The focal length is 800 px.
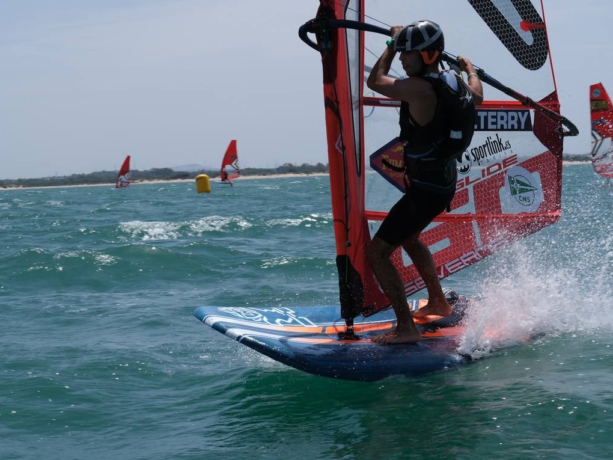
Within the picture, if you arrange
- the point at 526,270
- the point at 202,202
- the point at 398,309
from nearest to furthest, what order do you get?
the point at 398,309 → the point at 526,270 → the point at 202,202

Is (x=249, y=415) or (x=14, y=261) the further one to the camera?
(x=14, y=261)

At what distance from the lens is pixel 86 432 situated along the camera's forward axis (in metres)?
4.39

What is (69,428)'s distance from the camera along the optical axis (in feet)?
14.6

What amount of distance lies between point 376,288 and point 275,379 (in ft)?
2.94

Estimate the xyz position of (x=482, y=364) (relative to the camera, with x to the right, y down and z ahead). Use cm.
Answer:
(110, 84, 495)

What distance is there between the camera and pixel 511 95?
202 inches

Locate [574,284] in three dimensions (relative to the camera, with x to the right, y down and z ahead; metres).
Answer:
(2.35, 0.47, 6.92)

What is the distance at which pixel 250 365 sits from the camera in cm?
558

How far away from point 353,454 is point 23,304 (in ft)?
18.2

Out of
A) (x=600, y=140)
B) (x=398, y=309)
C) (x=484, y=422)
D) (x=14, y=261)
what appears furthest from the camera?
(x=600, y=140)

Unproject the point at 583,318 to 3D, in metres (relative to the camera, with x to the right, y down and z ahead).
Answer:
(2.02, 0.65, 5.78)

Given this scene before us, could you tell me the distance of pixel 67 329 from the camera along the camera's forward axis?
6958mm

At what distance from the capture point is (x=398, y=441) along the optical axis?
3.85m

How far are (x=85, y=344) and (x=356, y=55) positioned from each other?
3144 mm

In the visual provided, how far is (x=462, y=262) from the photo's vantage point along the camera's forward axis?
18.0 ft

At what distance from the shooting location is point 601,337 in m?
5.34

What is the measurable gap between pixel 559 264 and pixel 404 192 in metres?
4.60

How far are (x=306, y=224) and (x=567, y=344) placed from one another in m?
12.2

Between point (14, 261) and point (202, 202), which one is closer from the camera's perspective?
point (14, 261)

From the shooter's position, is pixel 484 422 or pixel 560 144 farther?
pixel 560 144

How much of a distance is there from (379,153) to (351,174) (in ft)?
0.81

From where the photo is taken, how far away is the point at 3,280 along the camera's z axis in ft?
32.7
